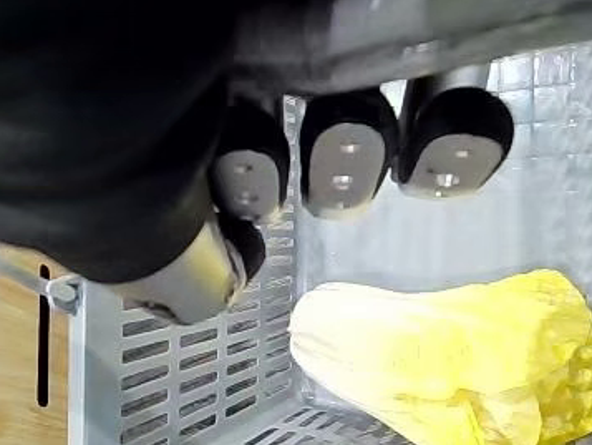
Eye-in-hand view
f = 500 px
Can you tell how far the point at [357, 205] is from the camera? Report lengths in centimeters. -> 11.3 centimeters
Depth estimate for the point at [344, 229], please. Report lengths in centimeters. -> 39.7 centimeters
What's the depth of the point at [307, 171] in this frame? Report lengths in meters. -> 0.100 meters
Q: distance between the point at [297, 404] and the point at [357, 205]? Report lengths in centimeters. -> 27.3 centimeters
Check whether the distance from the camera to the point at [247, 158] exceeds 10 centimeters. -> No
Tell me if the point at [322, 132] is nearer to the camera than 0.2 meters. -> Yes
